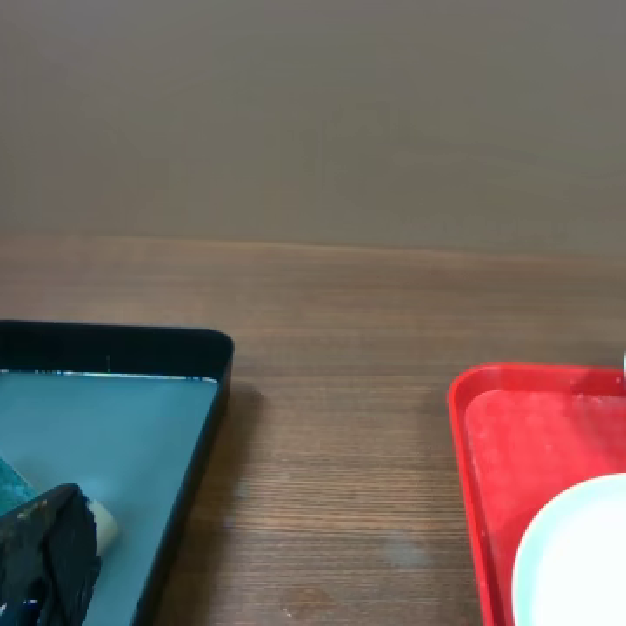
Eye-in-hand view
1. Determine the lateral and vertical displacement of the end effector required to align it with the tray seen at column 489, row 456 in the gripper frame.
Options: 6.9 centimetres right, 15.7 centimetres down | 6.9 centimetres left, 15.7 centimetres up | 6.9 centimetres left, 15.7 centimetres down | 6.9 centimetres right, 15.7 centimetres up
6.9 centimetres right, 15.7 centimetres down
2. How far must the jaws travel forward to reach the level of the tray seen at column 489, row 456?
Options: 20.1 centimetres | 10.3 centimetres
20.1 centimetres
